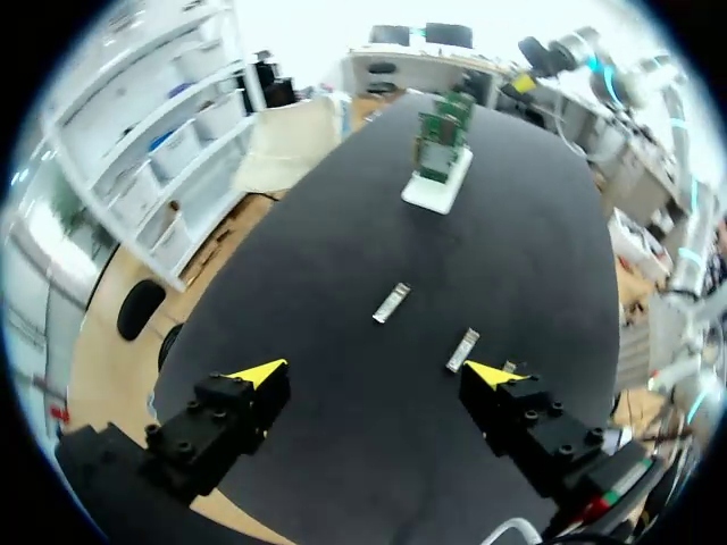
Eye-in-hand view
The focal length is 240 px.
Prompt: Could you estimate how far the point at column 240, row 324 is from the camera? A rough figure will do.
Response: 295 mm

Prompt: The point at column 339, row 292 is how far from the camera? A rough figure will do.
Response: 314 mm

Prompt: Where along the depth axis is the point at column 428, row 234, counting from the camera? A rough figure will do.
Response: 354 mm

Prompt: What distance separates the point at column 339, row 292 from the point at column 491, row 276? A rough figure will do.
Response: 215 mm

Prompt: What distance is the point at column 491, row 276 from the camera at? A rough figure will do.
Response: 313 mm

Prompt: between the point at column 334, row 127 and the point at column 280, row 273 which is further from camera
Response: the point at column 334, row 127

